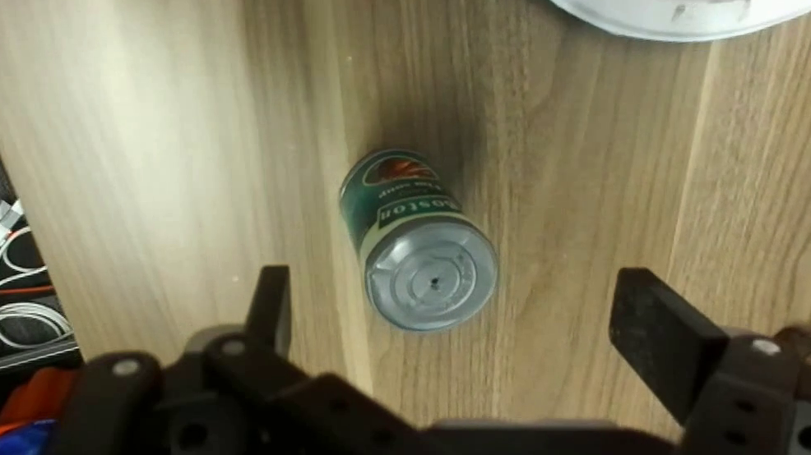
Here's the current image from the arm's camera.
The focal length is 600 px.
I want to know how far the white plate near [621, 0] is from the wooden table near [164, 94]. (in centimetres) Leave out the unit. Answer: 16.7
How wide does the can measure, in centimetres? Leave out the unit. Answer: 4.1
